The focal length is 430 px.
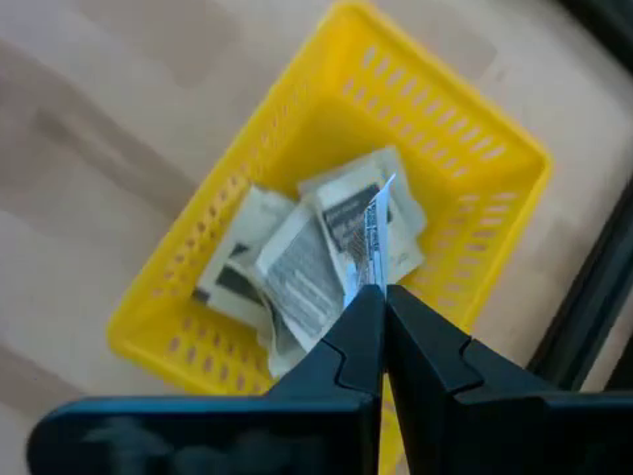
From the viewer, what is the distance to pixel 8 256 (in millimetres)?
189

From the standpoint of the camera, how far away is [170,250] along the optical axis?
149 millimetres

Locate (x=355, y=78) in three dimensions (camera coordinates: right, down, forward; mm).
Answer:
(18, -72, 194)

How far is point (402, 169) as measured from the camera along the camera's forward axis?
0.210m

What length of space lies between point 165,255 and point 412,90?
120 millimetres

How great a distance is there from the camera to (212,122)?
20.6cm

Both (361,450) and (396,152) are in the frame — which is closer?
(361,450)

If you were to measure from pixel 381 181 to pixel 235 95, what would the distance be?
0.081m

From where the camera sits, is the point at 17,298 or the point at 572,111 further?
the point at 572,111

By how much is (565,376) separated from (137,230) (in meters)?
0.228

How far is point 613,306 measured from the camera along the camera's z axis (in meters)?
0.223

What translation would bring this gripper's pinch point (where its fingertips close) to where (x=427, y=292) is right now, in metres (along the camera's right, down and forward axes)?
(0.033, 0.008, 0.090)

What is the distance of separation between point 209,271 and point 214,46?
0.108 meters

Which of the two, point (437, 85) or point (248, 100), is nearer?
point (437, 85)

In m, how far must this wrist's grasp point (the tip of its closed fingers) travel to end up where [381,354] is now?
0.037

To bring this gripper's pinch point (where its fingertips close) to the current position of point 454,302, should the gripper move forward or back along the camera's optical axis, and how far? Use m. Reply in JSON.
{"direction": "forward", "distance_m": 0.069}

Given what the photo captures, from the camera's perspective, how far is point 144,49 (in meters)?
0.202

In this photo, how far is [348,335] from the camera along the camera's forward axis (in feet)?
0.251

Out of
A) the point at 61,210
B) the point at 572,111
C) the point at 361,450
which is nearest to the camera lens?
the point at 361,450

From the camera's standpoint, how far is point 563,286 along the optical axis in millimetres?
241

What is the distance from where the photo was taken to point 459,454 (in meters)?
0.059

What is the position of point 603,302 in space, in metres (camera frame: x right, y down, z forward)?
(0.158, 0.036, 0.224)

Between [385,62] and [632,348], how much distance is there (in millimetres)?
220

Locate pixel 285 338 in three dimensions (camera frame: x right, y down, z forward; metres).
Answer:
(-0.013, 0.044, 0.188)

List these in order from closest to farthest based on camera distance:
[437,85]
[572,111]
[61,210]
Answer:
1. [437,85]
2. [61,210]
3. [572,111]

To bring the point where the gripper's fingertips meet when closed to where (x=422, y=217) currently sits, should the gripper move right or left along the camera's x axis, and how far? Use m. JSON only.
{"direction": "right", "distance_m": 0.033}

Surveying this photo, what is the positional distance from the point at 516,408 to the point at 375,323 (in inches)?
1.56
